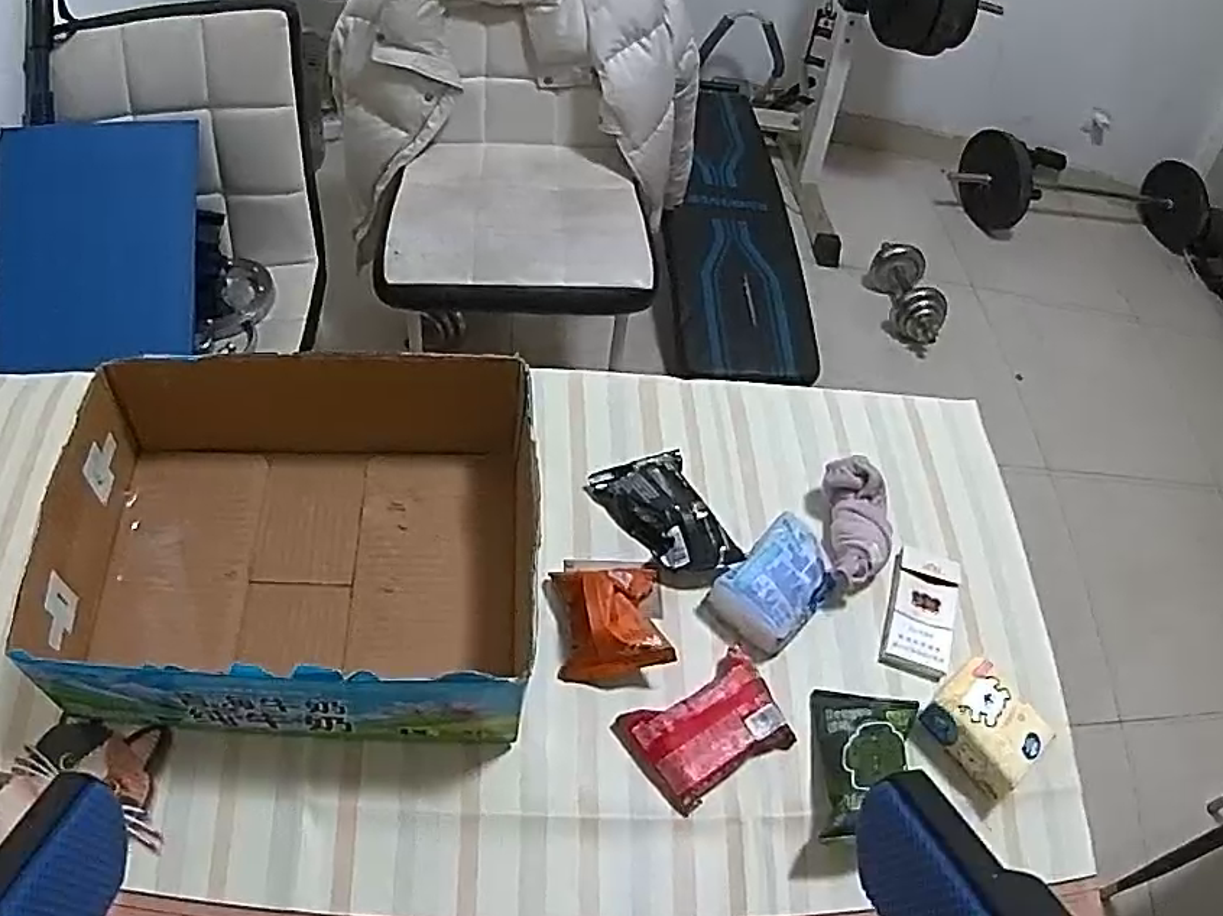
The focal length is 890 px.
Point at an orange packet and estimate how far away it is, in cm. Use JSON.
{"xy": [607, 626], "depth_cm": 58.6}
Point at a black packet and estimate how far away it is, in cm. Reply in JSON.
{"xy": [658, 510], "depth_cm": 66.5}
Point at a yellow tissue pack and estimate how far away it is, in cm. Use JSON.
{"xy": [986, 744], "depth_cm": 53.3}
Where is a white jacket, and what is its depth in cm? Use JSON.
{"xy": [635, 39], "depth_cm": 127.1}
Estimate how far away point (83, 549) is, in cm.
59.7
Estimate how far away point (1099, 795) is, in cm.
123.0
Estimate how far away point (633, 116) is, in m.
1.337
